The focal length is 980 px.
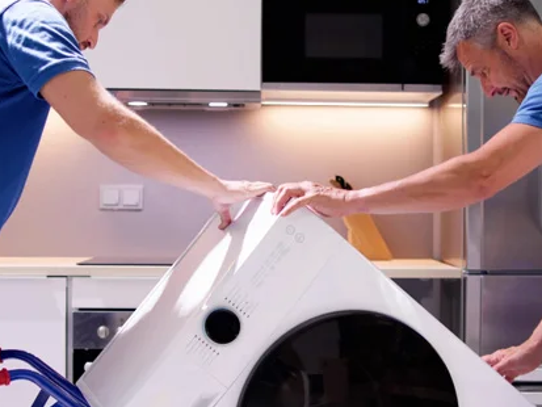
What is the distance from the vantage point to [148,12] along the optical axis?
3.05 m

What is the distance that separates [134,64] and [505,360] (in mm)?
1579

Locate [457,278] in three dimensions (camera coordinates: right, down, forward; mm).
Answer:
(547, 221, 2826)

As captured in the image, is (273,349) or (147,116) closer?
(273,349)

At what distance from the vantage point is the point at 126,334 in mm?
1661

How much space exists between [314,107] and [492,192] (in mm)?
1673

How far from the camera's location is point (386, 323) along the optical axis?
1.59 metres

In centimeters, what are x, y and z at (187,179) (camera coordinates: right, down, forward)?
(-14, -4, 172)

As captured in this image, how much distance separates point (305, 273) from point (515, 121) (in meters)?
0.52

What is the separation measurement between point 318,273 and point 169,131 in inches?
75.8

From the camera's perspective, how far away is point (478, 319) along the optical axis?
2751 mm

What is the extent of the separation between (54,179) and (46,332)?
0.77 meters

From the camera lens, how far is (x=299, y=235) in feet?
5.22

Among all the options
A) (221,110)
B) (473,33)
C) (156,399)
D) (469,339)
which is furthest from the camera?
(221,110)

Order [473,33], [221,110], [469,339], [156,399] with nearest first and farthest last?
[156,399] < [473,33] < [469,339] < [221,110]

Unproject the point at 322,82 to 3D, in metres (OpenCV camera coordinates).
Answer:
(0.16, -0.37, 3.02)

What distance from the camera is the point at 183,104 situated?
322cm

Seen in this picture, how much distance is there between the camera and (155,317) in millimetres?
1629

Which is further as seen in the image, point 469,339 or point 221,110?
point 221,110

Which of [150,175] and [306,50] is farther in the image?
[306,50]

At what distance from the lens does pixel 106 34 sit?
120 inches

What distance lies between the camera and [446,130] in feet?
10.1

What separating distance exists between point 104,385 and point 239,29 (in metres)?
1.65
